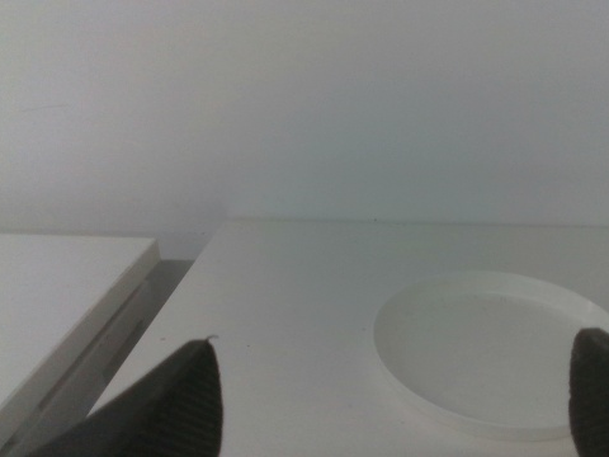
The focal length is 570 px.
- Still short of the white bowl seen at (499, 358) after the jaws advance 5.1 inches straight ahead?
- Yes
- Where does the white bowl seen at (499, 358) sit laterally compared with the fingertips?
- 3.3 inches right
